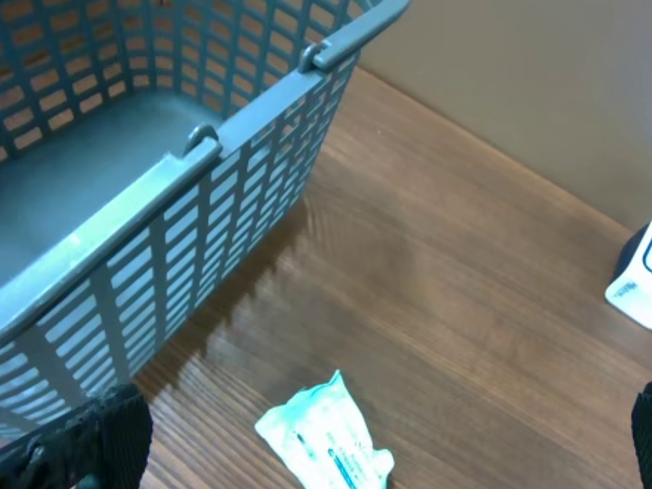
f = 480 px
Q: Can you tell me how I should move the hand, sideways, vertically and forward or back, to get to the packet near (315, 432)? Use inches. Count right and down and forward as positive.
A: [-2.7, 9.9, 8.7]
